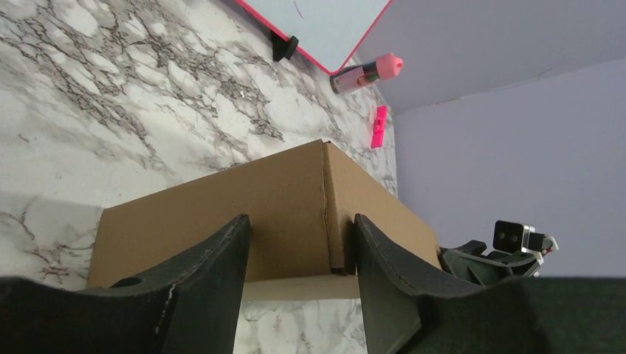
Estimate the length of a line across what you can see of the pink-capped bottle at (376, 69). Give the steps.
Actual size ≈ 13.7 cm
Edges: (331, 85), (403, 61)
Size in the image = √((403 − 331)² + (85 − 61)²) = 76 px
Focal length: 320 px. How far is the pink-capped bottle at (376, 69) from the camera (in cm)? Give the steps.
Depth = focal length × actual size / size in the image = 320 × 13.7 / 76 = 57.7 cm
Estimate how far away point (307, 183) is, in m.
0.14
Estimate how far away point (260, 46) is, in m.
0.43
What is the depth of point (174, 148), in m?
0.29
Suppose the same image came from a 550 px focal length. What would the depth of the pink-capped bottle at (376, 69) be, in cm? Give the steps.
Depth = focal length × actual size / size in the image = 550 × 13.7 / 76 = 99.1 cm
